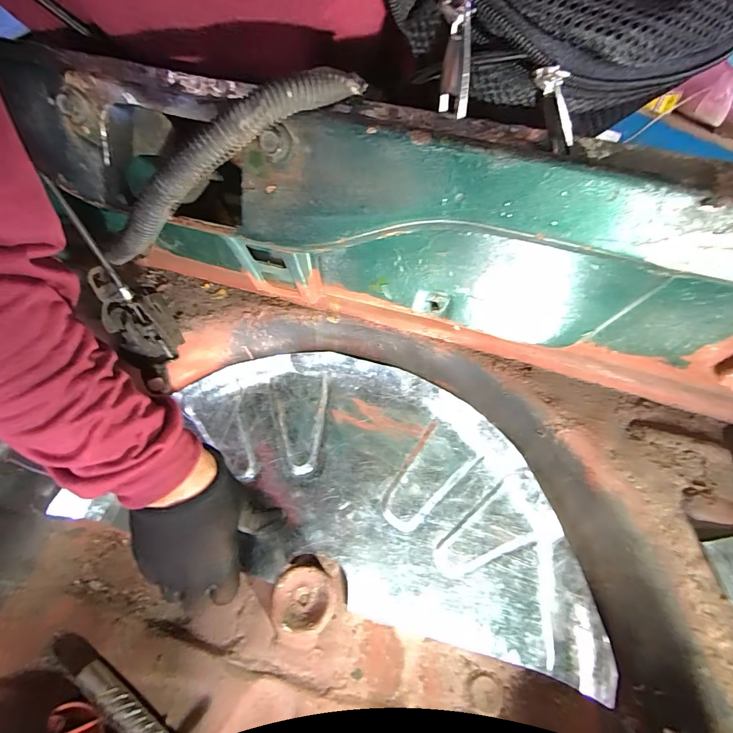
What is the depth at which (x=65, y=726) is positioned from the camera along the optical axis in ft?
1.047

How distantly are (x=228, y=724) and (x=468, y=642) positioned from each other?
0.745ft

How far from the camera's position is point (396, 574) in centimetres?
38.9

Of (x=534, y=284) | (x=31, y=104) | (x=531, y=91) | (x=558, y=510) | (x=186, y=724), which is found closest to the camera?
(x=531, y=91)

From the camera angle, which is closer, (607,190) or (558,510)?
(607,190)

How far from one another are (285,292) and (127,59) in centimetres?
19.9

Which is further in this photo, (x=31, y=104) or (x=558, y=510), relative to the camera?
(x=558, y=510)

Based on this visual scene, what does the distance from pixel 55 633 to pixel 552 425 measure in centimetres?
52.8

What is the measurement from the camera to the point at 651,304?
28.6cm

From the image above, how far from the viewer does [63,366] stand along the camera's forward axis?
256 mm

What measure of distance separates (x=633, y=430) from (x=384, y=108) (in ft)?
1.170

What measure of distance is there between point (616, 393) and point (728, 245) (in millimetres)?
261

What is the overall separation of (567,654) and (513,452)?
0.190 meters

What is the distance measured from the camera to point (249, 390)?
47.9cm

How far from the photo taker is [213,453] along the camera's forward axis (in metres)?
0.347

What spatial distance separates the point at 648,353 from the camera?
33.5cm

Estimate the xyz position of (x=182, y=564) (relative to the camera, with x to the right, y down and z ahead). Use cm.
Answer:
(-15.5, 16.7, 32.2)

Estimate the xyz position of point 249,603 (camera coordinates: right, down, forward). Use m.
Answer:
(-0.114, 0.231, 0.373)

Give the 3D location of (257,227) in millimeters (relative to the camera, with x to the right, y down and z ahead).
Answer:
(-56, -71, 196)

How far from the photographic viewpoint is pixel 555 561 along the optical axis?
396mm

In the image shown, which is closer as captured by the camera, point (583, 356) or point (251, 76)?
point (251, 76)

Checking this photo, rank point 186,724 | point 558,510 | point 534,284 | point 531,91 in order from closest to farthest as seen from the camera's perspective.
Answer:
point 531,91 < point 534,284 < point 186,724 < point 558,510

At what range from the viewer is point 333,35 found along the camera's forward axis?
0.181 m
